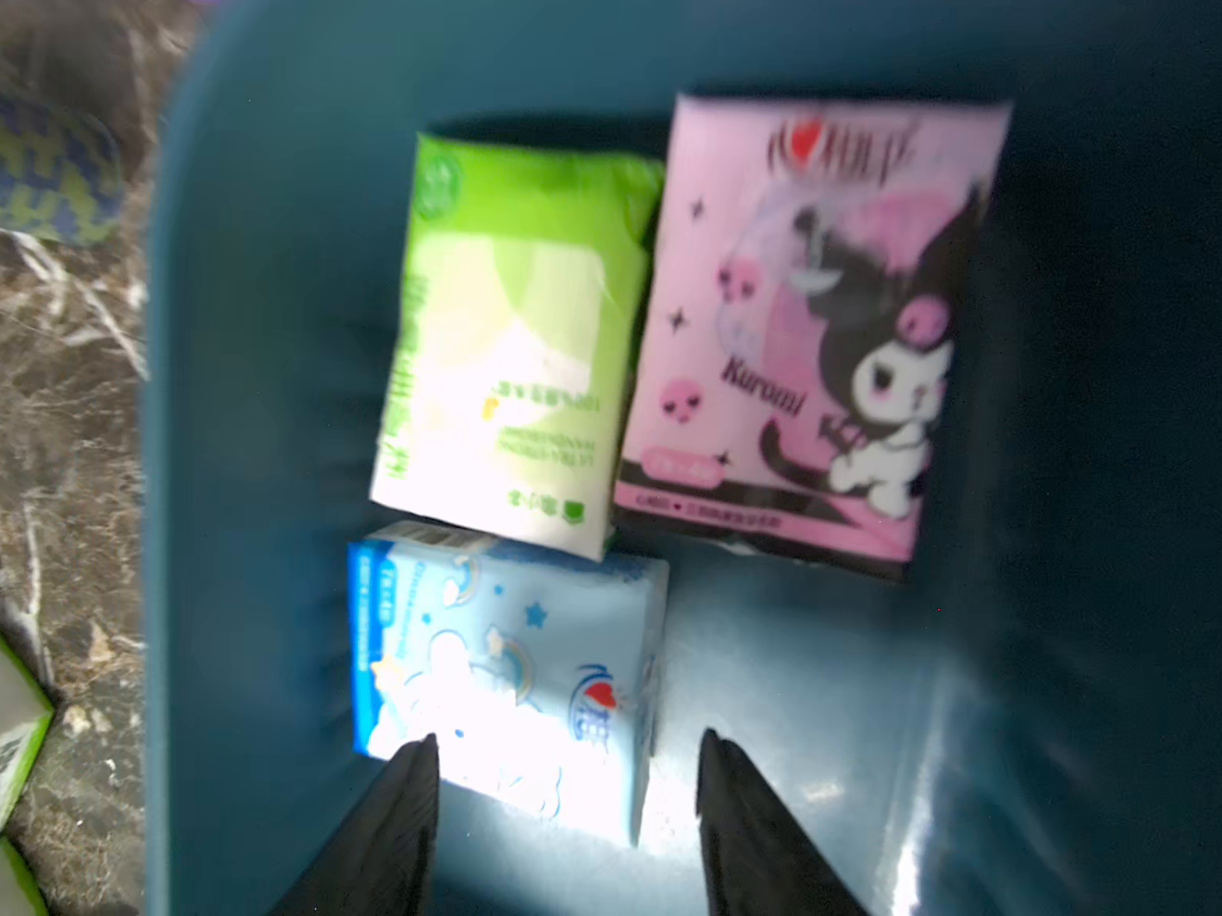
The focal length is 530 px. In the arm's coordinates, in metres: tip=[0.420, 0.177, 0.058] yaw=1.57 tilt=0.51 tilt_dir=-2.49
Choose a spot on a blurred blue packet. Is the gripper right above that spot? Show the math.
Blurred blue packet: pixel (510, 654)
Spot straight below the gripper: (585, 720)
Offset right in the picture ~ -0.017 m
Offset up in the picture ~ 0.010 m
Picture right, in the arm's axes = (cos(yaw), sin(yaw)) = (cos(1.57), sin(1.57)) = (0.001, 1.000)
Picture up, in the arm's axes = (-sin(yaw), cos(yaw)) = (-1.000, 0.001)
Move = offset right * picture right + offset up * picture up = -0.017 * (0.001, 1.000) + 0.010 * (-1.000, 0.001) = (-0.010, -0.017) m
New position = tip + move = (0.420, 0.177) + (-0.010, -0.017) = (0.410, 0.160) m
Distance to move = sqrt((-0.010)**2 + (-0.017)**2) = 0.01972 m
Lined up (within 0.02 m)? 0.01972 < 0.02, so yes
